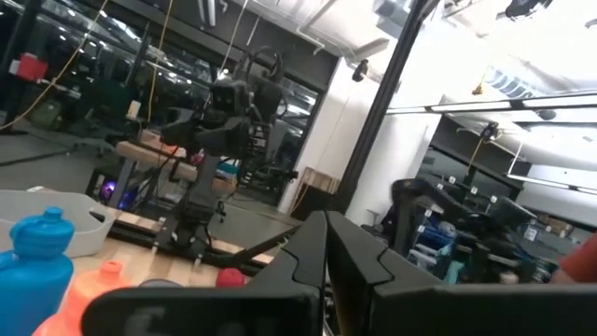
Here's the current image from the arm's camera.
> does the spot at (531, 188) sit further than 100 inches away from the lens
yes
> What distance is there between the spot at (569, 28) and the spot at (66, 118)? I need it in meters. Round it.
Roughly 5.64 meters.
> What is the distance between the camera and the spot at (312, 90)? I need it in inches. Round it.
197 inches or so.
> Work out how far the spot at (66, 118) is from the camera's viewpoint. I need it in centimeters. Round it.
It's roughly 408 centimeters from the lens.
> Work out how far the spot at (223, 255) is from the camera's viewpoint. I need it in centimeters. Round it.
The spot at (223, 255) sits about 81 centimeters away.
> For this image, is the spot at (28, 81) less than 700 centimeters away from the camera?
yes
